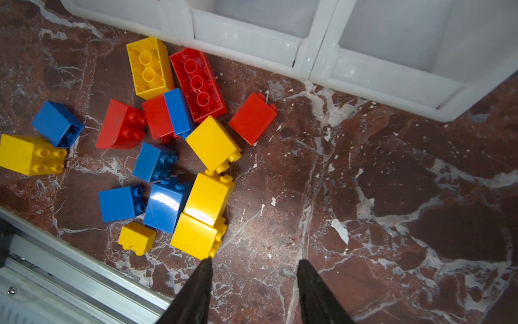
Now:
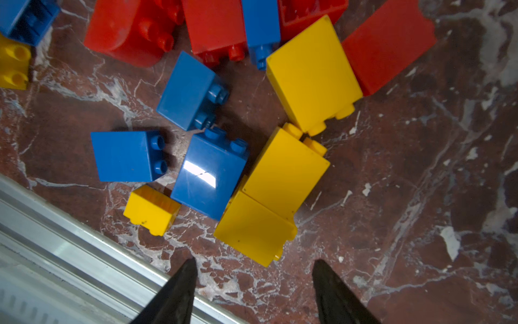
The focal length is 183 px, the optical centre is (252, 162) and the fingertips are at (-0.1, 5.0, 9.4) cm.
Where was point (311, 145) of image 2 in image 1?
[219, 179]
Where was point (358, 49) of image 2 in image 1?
[237, 124]
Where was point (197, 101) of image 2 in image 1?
[153, 165]
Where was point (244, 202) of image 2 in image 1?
[185, 219]
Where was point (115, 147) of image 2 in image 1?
[112, 198]
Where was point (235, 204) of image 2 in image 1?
[180, 221]
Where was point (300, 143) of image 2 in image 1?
[211, 179]
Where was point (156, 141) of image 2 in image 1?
[137, 191]
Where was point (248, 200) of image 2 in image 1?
[187, 218]
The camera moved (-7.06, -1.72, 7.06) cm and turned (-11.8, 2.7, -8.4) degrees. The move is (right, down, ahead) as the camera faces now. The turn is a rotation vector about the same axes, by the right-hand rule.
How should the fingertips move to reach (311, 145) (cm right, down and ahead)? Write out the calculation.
Same point in image 1: (219, 179)
Lens distortion: small
Corrected for the turn = (219, 179) rotated by (11.8, -2.7, 8.4) degrees = (210, 136)
Disparity in x = 210 - 311 = -101 px
Pixels from centre = 210 - 252 = -42 px
Depth = (focal length * move right - pixels from centre * move ahead) / disparity = (183 * (-7.06) - (-42) * 7.06) / (-101) = (-1291.98 - (-296.52)) / (-101) = -995.46 / (-101) = 9.9 cm
Right of the camera = (x - centre x) * depth / focal length = (311 - 252) * 9.9 / 183 = 3.2 cm
Down from the camera = (y - centre y) * depth / focal length = (145 - 162) * 9.9 / 183 = -0.9 cm
From the fingertips = (right, down, depth) - fingertips = (3.2, -0.9, 9.9) - (-0.1, 5.0, 9.4) = (3.3, -5.9, 0.5) cm
Between the fingers? no
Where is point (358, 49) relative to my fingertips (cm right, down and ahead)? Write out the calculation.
Same point in image 1: (237, 124)
Lens distortion: small
Corrected for the turn = (237, 124) rotated by (11.8, -2.7, 8.4) degrees = (236, 80)
Disparity in x = 236 - 358 = -122 px
Pixels from centre = 236 - 252 = -16 px
Depth = (focal length * move right - pixels from centre * move ahead) / disparity = (183 * (-7.06) - (-16) * 7.06) / (-122) = (-1291.98 - (-112.96)) / (-122) = -1179.02 / (-122) = 9.7 cm
Right of the camera: about 5.6 cm
Down from the camera: about -5.6 cm
From the fingertips = (right, down, depth) - fingertips = (5.6, -5.6, 9.7) - (-0.1, 5.0, 9.4) = (5.7, -10.6, 0.3) cm
Between the fingers? no
